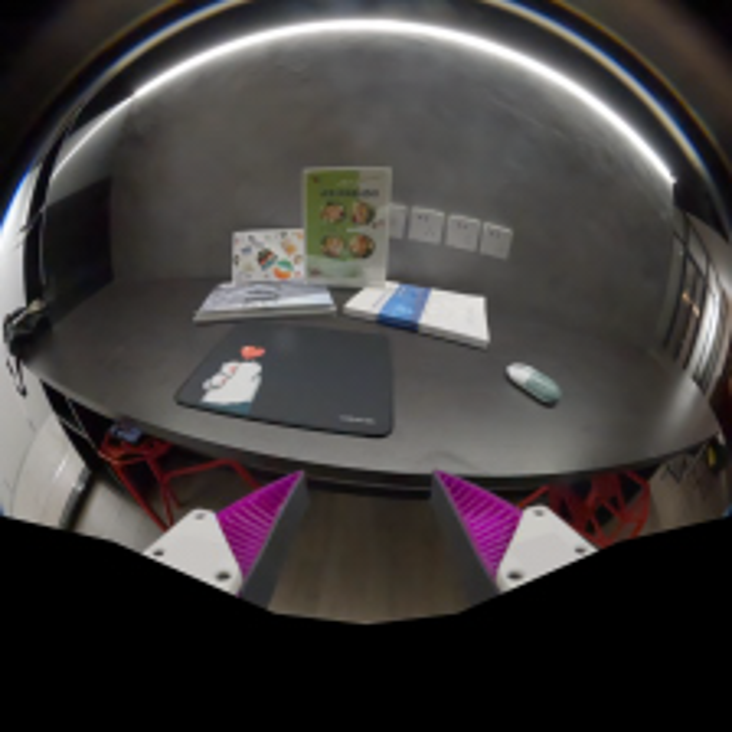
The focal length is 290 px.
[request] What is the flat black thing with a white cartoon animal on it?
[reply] It is a mouse pad.
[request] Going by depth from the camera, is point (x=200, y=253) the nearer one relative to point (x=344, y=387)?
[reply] No
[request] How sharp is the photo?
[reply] It is rather soft and low in resolution, so small print can't be read.
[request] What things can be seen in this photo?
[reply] A desk with a mouse pad, a mouse, books or booklets, and a green and white sign, plus wall sockets, red seats and gripper fingers.
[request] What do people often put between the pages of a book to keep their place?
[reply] A bookmark
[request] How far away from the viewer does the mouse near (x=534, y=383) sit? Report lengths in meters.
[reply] 0.413
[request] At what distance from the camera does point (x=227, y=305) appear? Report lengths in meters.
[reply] 0.561
